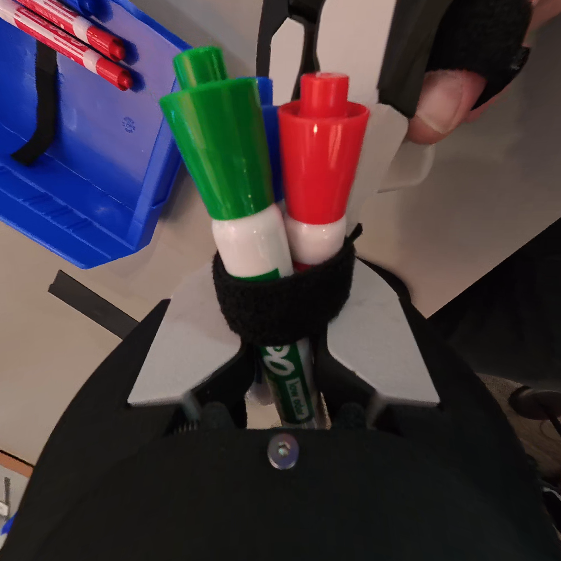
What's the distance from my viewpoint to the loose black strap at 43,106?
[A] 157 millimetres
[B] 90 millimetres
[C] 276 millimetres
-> [C] 276 millimetres
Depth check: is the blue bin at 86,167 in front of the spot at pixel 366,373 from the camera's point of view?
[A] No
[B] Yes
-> [A] No
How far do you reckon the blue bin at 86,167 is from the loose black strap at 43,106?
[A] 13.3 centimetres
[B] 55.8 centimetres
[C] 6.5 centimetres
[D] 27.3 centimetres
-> [C] 6.5 centimetres
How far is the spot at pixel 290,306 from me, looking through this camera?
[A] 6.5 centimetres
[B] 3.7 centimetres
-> [A] 6.5 centimetres
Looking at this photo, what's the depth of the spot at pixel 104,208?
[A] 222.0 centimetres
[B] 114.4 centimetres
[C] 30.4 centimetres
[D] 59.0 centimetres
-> [C] 30.4 centimetres
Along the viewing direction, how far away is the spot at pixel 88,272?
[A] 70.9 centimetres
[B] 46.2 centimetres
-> [B] 46.2 centimetres
